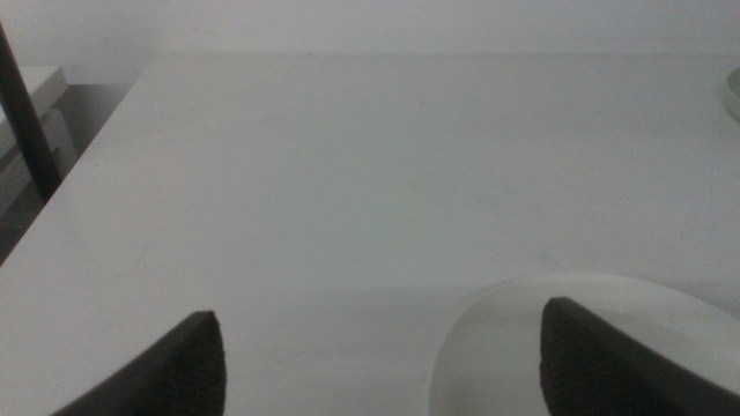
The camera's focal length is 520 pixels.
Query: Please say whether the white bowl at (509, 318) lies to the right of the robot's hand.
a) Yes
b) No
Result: a) Yes
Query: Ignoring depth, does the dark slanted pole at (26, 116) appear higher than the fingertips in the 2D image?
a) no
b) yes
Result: b) yes
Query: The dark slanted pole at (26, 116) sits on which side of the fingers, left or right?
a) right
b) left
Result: b) left
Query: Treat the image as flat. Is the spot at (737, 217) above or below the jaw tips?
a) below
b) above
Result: b) above
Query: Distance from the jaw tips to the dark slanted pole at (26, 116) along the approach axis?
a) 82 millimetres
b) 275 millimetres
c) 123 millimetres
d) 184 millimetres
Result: b) 275 millimetres
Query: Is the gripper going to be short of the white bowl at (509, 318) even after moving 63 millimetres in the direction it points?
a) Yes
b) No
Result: a) Yes
